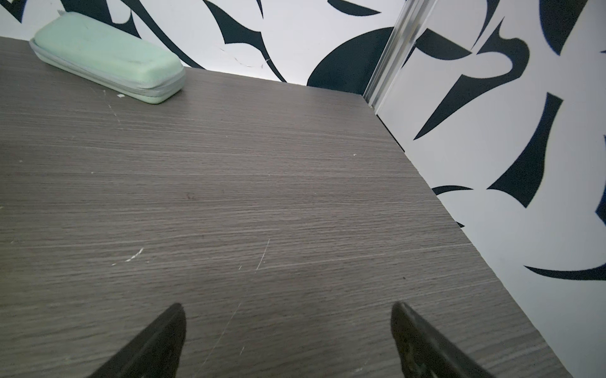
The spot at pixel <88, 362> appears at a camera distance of 0.112 m.
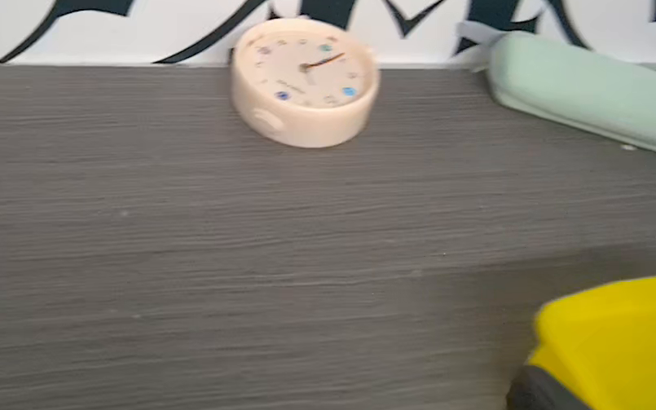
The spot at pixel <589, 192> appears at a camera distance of 0.516 m.
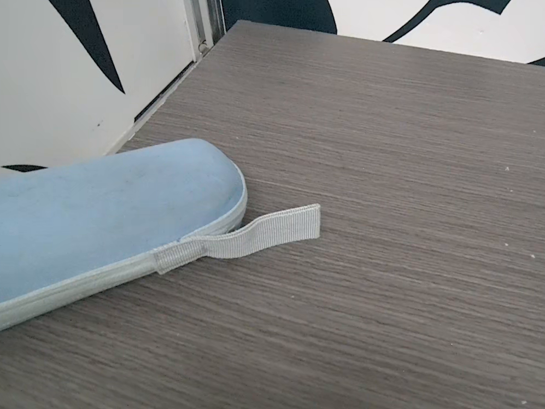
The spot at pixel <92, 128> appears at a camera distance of 0.360 m.
